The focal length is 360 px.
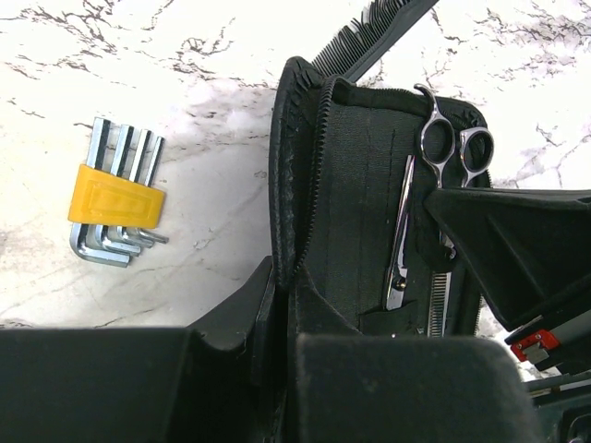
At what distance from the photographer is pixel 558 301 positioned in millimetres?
143

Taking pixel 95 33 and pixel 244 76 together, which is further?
pixel 244 76

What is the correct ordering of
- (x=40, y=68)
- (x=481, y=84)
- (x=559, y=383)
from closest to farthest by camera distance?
(x=40, y=68), (x=481, y=84), (x=559, y=383)

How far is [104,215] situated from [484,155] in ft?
0.67

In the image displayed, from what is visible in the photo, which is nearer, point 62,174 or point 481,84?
point 62,174

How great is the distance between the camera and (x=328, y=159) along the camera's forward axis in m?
0.18

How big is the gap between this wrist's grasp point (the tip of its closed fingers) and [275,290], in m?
0.04

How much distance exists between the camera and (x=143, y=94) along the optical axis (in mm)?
150

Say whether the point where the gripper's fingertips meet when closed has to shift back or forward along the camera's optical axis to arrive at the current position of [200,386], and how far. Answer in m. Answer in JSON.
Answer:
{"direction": "back", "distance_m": 0.113}

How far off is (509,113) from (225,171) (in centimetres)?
18.2

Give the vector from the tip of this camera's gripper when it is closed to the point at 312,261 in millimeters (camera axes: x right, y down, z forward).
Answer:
(14, 0, 38)

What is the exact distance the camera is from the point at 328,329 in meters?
0.08

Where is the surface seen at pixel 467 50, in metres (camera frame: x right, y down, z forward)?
(0.097, -0.100, 0.204)

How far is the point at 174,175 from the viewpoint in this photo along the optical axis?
6.35 inches

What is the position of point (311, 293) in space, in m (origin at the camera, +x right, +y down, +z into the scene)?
(0.004, 0.020, 0.104)

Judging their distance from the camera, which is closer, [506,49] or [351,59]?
[351,59]

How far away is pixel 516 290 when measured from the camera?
16.2 centimetres

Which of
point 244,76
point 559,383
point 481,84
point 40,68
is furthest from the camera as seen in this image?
point 559,383

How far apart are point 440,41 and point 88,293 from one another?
21.9cm

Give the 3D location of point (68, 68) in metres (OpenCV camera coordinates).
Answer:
(-0.089, -0.061, 0.139)

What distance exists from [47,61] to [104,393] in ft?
0.50

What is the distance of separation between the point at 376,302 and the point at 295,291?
11.5 centimetres

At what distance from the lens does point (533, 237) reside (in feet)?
0.51

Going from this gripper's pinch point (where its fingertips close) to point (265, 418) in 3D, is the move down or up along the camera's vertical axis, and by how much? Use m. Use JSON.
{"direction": "down", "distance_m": 0.022}

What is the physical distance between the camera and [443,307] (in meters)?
0.23

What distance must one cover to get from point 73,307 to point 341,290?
0.13 meters

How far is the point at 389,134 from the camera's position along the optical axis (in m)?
0.19
